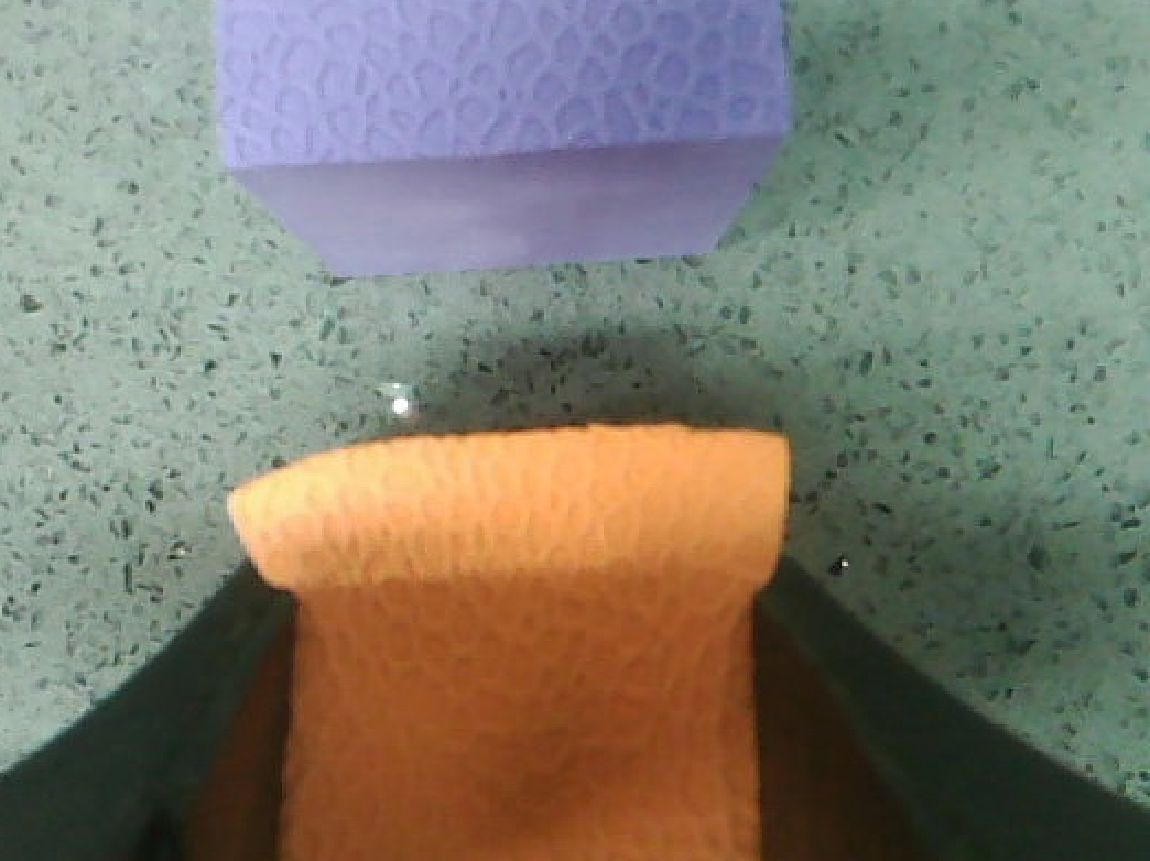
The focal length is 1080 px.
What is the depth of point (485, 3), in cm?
11.5
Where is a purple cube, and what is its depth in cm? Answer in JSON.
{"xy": [498, 67], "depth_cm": 11.4}
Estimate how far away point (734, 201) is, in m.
0.139
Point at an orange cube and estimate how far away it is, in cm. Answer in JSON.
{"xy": [516, 738], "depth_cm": 10.3}
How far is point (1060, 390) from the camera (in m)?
0.165
